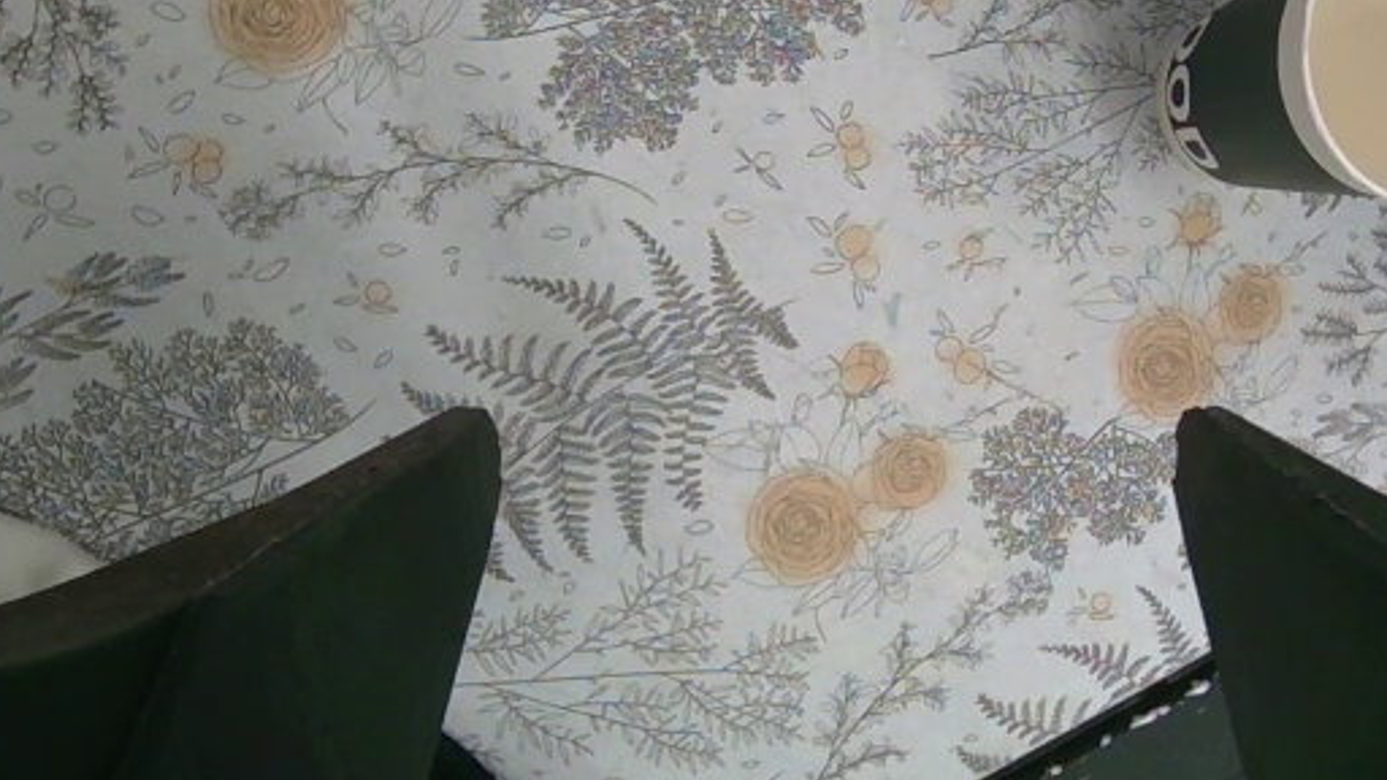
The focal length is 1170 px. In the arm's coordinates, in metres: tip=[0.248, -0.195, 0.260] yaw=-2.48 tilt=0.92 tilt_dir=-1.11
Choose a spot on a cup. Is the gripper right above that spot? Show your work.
Cup: at (1358, 85)
Going straight down, the gripper lands at: (662, 340)
Gap right in the image ≈ 0.219 m
Gap up in the image ≈ 0.084 m
Image right, in the arm's axes = (cos(yaw), sin(yaw)) = (cos(-2.48), sin(-2.48)) = (-0.789, -0.614)
Image up, in the arm's axes = (-sin(yaw), cos(yaw)) = (0.614, -0.789)
Move = gap right * image right + gap up * image up = 0.219 * (-0.789, -0.614) + 0.084 * (0.614, -0.789) = (-0.121, -0.201) m
Goal = tip + move = (0.248, -0.195) + (-0.121, -0.201) = (0.127, -0.396) m
Length of the move = sqrt((-0.121)^2 + (-0.201)^2) = 0.235 m
Lined up (within 0.02 m)? 0.235 >= 0.02, so no
